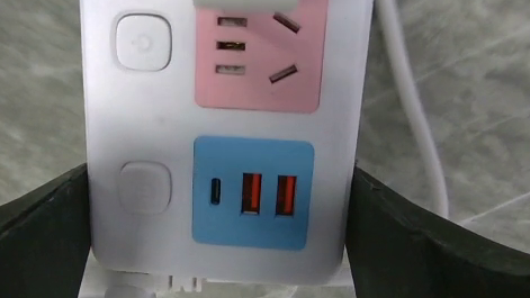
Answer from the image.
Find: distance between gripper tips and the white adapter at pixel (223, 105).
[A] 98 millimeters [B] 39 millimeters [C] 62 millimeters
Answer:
[B] 39 millimeters
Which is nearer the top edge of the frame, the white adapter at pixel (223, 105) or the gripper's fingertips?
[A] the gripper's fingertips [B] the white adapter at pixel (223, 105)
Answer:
[B] the white adapter at pixel (223, 105)
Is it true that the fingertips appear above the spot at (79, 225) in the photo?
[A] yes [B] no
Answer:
[A] yes
